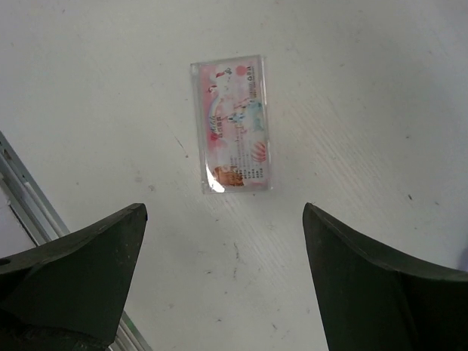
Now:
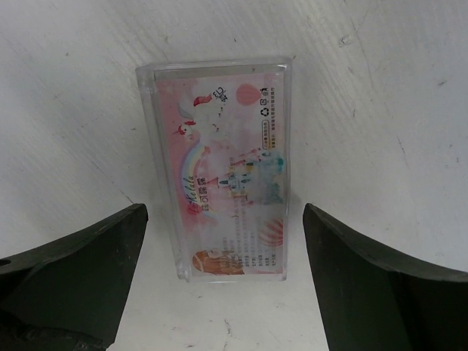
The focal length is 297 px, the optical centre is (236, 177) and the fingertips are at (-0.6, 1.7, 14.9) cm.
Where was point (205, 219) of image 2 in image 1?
[220, 143]
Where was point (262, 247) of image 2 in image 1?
[253, 162]
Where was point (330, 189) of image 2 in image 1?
[293, 130]
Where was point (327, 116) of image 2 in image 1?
[286, 87]
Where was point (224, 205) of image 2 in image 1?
[231, 133]
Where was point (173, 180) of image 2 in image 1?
[204, 119]
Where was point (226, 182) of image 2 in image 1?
[231, 118]
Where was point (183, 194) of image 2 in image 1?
[209, 127]
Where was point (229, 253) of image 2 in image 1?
[234, 168]
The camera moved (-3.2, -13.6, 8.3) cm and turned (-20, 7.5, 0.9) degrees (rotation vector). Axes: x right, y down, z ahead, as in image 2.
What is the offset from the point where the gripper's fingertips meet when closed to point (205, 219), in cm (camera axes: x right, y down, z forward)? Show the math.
In image 1: (220, 143)
Lens distortion: small
Corrected for the turn = (220, 143) rotated by (20, -7.5, -0.9) degrees = (175, 28)
Shift in y = 28 - 219 = -191 px
Pixels from centre = 28 - 177 = -149 px
Depth = (focal length × move down - pixels from centre × move ahead) / shift = (297 × (-13.6) - (-149) × 8.3) / (-191) = (-4039.2 - (-1236.7)) / (-191) = -2802.5 / (-191) = 14.7 cm
Right of the camera = (x - centre x) × depth / focal length = (205 - 236) × 14.7 / 297 = -1.5 cm
Down from the camera = (y - centre y) × depth / focal length = (219 - 177) × 14.7 / 297 = 2.1 cm
From the fingertips = (right, down, depth) - fingertips = (-1.5, 2.1, 14.7) - (-0.6, 1.7, 14.9) = (-0.9, 0.4, -0.2) cm
Between the fingers? yes
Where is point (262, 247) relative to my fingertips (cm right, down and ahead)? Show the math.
In image 1: (253, 162)
Lens distortion: small
Corrected for the turn = (253, 162) rotated by (20, -7.5, -0.9) degrees = (212, 51)
Shift in y = 51 - 247 = -196 px
Pixels from centre = 51 - 177 = -126 px
Depth = (focal length × move down - pixels from centre × move ahead) / shift = (297 × (-13.6) - (-126) × 8.3) / (-196) = (-4039.2 - (-1045.8)) / (-196) = -2993.4 / (-196) = 15.3 cm
Right of the camera = (x - centre x) × depth / focal length = (262 - 236) × 15.3 / 297 = 1.3 cm
Down from the camera = (y - centre y) × depth / focal length = (247 - 177) × 15.3 / 297 = 3.6 cm
From the fingertips = (right, down, depth) - fingertips = (1.3, 3.6, 15.3) - (-0.6, 1.7, 14.9) = (1.9, 1.9, 0.4) cm
Between the fingers? maybe
